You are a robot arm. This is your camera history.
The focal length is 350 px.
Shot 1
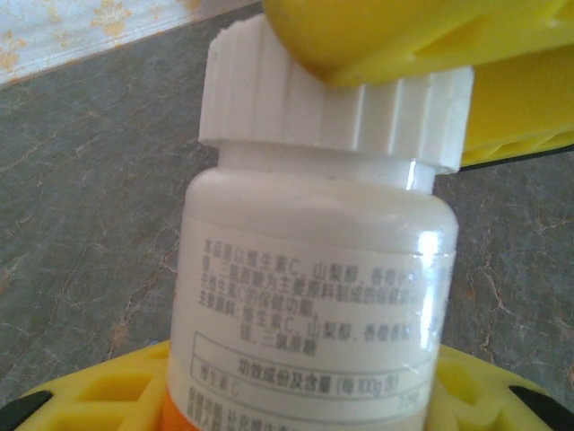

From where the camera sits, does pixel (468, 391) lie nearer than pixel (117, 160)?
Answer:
yes
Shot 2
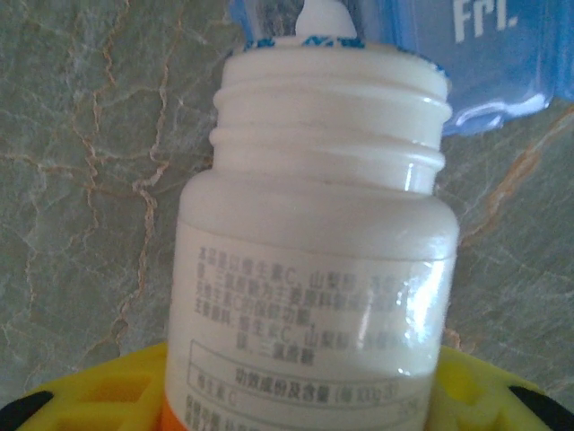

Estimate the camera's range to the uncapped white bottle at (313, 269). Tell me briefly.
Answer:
That's 0.049 m.
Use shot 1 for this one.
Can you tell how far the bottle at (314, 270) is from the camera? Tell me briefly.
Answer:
Roughly 0.049 m.
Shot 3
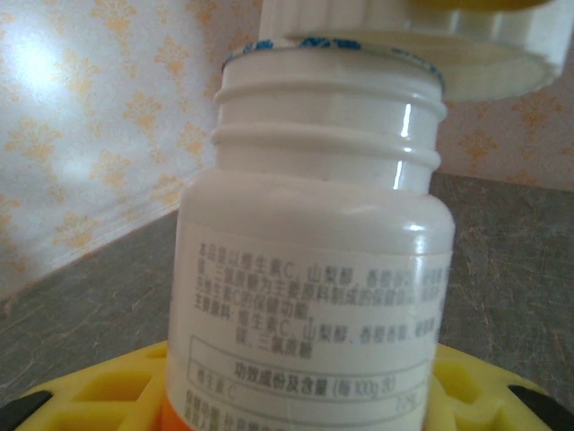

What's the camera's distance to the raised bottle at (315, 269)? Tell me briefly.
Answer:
The camera is 0.048 m from the raised bottle at (315, 269).
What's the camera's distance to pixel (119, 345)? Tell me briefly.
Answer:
Approximately 0.324 m.
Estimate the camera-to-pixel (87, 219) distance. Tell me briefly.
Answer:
It's roughly 0.474 m from the lens.
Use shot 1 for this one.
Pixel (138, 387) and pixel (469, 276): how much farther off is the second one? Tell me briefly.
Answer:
It's 0.250 m farther away.
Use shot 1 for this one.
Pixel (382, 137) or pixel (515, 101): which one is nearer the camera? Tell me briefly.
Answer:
Pixel (382, 137).
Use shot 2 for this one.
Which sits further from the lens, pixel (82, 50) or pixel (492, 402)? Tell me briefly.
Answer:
Pixel (82, 50) sits farther back.
